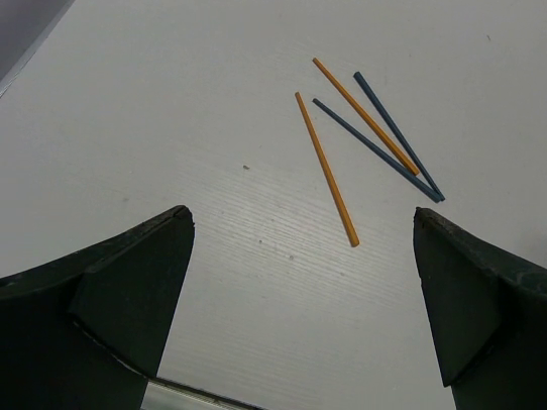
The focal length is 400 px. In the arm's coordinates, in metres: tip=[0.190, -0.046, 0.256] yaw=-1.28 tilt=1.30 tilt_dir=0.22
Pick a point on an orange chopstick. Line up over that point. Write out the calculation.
Orange chopstick: at (339, 203)
Going straight down, the gripper lands at: (243, 292)
Gap right in the image ≈ 0.094 m
Gap up in the image ≈ 0.094 m
Image right, in the arm's axes = (cos(yaw), sin(yaw)) = (cos(-1.28), sin(-1.28)) = (0.287, -0.958)
Image up, in the arm's axes = (-sin(yaw), cos(yaw)) = (0.958, 0.287)
Move = gap right × image right + gap up × image up = 0.094 × (0.287, -0.958) + 0.094 × (0.958, 0.287) = (0.117, -0.063) m
Target = tip + move = (0.190, -0.046) + (0.117, -0.063) = (0.307, -0.109) m
Length of the move = √(0.117² + (-0.063)²) = 0.133 m
Lined up before moving (within 0.02 m)? 0.133 ≥ 0.02, so no
